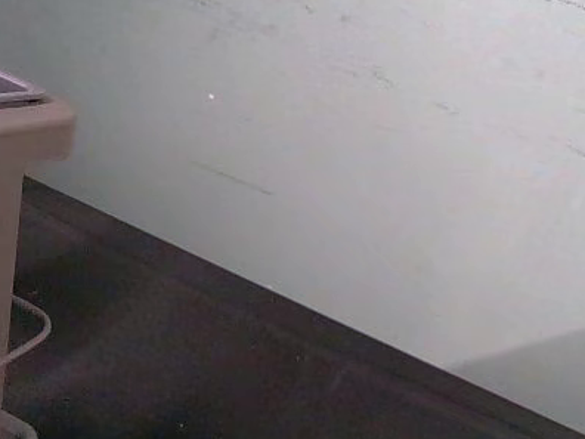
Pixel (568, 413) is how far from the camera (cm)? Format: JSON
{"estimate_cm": 70.9}

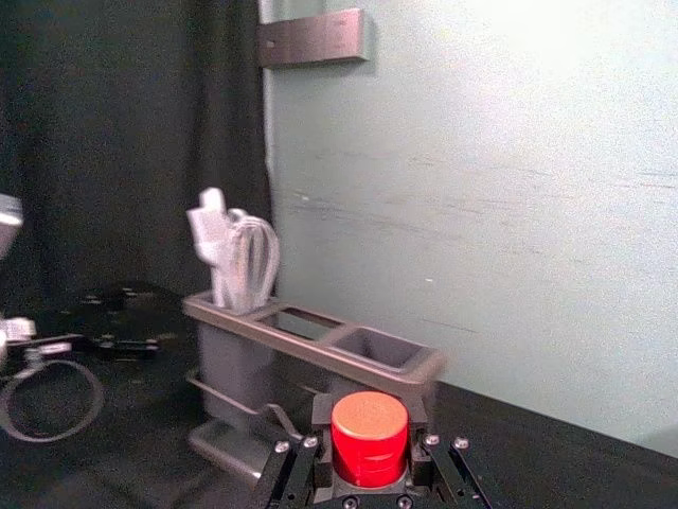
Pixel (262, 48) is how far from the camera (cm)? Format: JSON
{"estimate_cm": 91.8}

